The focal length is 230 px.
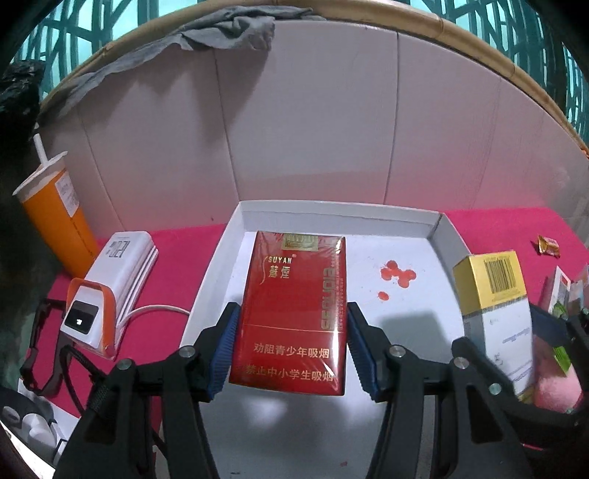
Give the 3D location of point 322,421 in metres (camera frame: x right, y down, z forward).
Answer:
(0.021, 0.122, 0.125)

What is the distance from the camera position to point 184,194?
0.858 ft

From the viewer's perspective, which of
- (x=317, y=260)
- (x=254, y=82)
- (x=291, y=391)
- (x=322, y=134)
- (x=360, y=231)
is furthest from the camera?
(x=360, y=231)

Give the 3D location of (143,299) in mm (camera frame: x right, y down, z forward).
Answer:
(-163, 56, 205)

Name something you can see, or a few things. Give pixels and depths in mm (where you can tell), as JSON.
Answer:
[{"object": "white back panel", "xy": [313, 122], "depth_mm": 220}, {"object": "white tray", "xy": [447, 235], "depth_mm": 226}, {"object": "orange cup", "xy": [55, 217]}, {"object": "white charger", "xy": [110, 283], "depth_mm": 168}, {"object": "red cigarette pack", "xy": [294, 313], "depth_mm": 103}]

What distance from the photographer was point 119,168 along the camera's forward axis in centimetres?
21.9

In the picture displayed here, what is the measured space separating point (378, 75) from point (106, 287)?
355 mm

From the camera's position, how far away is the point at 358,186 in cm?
27.8

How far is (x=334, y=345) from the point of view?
9.4cm

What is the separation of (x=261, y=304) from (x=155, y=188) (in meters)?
0.241

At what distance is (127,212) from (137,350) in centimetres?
20.3

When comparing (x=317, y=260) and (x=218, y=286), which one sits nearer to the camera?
(x=317, y=260)

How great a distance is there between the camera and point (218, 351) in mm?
78

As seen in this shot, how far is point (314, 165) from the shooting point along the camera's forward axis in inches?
10.02

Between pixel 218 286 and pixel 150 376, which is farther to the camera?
pixel 218 286

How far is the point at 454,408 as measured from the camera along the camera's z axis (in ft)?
0.143

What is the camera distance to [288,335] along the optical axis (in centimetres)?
9.7

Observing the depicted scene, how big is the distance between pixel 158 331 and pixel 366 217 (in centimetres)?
25.4
